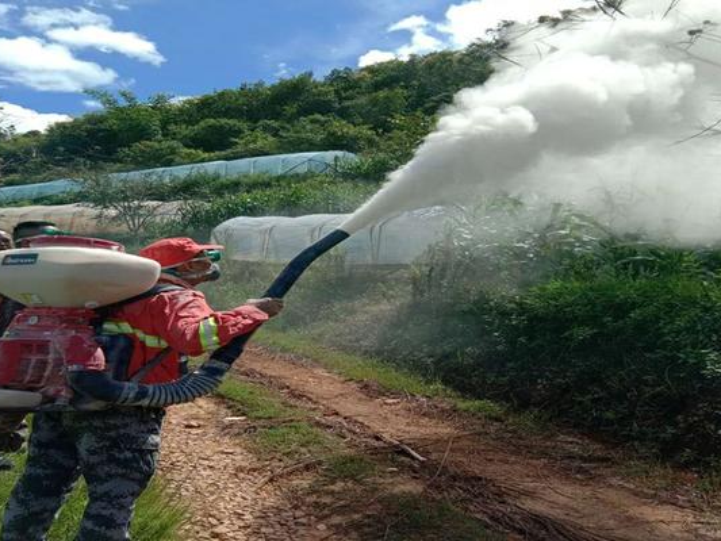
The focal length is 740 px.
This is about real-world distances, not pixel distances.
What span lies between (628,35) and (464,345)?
4.41m

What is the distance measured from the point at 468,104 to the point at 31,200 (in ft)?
110

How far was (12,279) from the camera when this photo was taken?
278 cm

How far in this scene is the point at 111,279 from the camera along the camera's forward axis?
8.96 ft

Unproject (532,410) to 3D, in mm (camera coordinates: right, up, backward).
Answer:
(1604, -1308, -6948)

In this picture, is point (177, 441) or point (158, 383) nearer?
point (158, 383)

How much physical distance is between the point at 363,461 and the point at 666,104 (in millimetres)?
3221

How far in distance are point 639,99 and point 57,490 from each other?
4.04 metres

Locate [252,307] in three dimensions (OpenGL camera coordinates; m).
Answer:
(-0.44, -0.15, -3.00)

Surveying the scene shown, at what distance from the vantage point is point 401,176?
449 centimetres

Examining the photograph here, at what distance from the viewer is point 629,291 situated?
7020mm

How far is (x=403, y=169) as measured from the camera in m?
4.60

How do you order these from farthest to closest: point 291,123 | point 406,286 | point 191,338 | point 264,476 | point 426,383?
1. point 291,123
2. point 406,286
3. point 426,383
4. point 264,476
5. point 191,338

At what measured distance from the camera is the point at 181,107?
49808 millimetres

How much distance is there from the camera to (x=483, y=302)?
882 centimetres

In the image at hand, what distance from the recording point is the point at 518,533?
14.0 feet

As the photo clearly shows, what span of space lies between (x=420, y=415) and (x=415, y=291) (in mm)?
3590

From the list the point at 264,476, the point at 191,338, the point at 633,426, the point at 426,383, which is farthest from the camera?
the point at 426,383

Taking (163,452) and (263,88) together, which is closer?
(163,452)

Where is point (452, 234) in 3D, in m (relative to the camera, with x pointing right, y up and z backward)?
(1.27, 0.50, -10.26)

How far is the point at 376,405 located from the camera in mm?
7370

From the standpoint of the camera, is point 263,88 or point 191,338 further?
point 263,88

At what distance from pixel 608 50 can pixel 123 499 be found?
4.12 metres
